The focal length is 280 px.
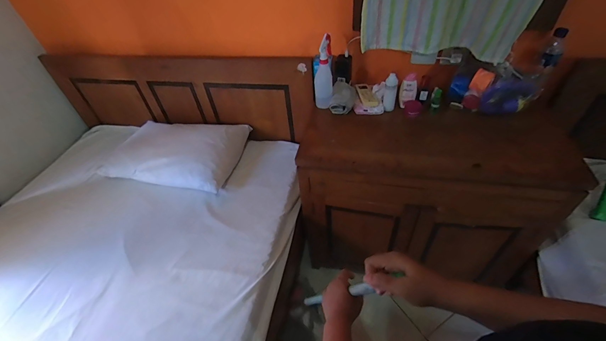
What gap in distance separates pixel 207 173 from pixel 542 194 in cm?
105.9

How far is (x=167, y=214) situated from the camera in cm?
104.1

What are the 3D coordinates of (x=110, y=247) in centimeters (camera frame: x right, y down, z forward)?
(-66.0, 26.4, 97.4)

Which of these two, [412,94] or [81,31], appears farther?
[81,31]

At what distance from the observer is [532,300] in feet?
1.13

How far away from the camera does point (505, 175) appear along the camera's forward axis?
0.76 metres

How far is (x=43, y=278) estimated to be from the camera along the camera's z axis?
3.039ft

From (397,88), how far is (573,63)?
49.9 cm

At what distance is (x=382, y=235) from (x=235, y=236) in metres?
0.54

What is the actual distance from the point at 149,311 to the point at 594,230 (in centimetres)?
136.2

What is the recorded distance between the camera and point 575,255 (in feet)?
2.78

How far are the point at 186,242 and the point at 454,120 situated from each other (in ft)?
3.21

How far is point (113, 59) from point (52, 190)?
643mm

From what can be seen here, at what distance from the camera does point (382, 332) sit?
44.99 inches

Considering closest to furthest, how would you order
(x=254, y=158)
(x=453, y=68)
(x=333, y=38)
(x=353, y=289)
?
1. (x=353, y=289)
2. (x=453, y=68)
3. (x=333, y=38)
4. (x=254, y=158)

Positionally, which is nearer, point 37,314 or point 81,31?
point 37,314

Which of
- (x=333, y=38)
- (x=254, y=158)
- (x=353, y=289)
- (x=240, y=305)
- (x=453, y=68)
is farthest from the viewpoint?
(x=254, y=158)

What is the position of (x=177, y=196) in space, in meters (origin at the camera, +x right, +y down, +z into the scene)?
(-0.483, 0.099, 1.094)

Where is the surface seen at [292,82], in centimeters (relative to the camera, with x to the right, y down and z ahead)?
(-4.0, -33.9, 109.7)

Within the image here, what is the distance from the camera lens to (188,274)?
0.89 meters

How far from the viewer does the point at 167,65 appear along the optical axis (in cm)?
117.8

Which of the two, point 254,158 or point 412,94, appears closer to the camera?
point 412,94

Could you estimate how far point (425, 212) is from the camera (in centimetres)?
91.2
